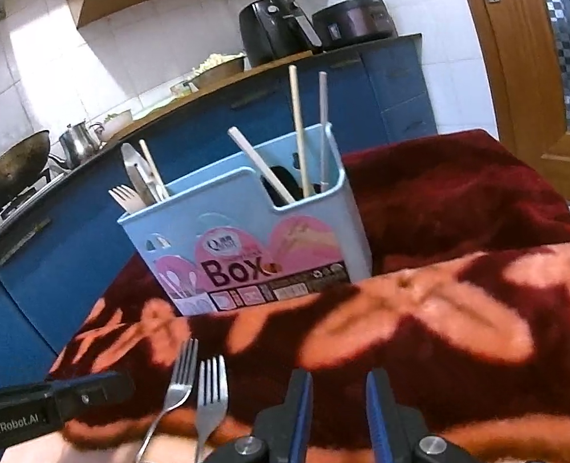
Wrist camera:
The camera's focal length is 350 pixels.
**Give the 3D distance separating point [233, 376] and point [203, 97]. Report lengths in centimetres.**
They're about 72.7 centimetres apart.

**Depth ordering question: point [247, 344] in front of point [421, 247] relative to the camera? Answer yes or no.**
yes

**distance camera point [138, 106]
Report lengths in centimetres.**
Estimated at 115.9 centimetres.

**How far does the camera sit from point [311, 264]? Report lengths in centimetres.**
Point [311, 264] sits about 25.5 centimetres away.

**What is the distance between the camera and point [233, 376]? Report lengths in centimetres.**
Around 21.4 centimetres.

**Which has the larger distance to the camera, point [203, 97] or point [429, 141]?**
Looks like point [203, 97].

